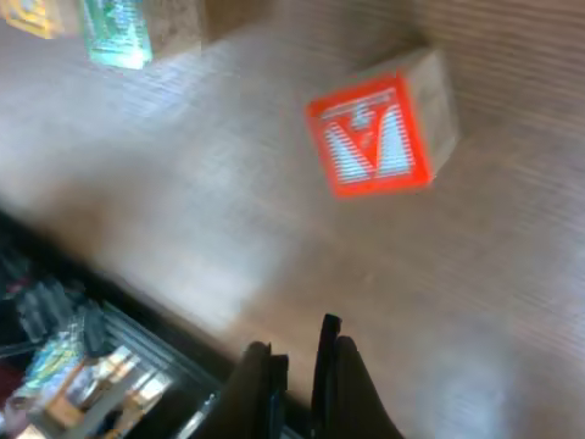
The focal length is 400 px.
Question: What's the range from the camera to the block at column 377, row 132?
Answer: Roughly 0.102 meters.

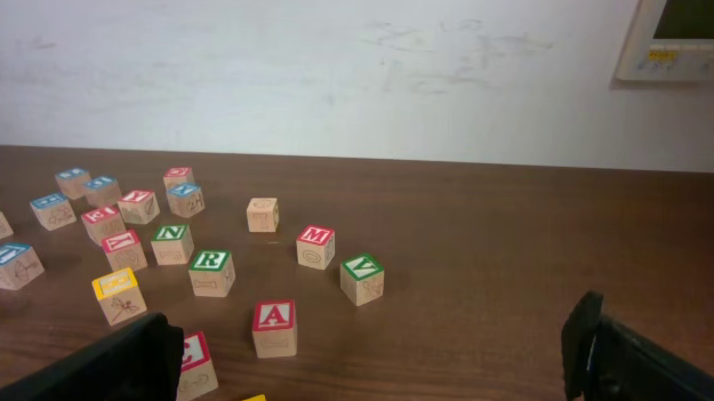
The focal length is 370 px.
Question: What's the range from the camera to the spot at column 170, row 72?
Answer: Roughly 0.579 meters.

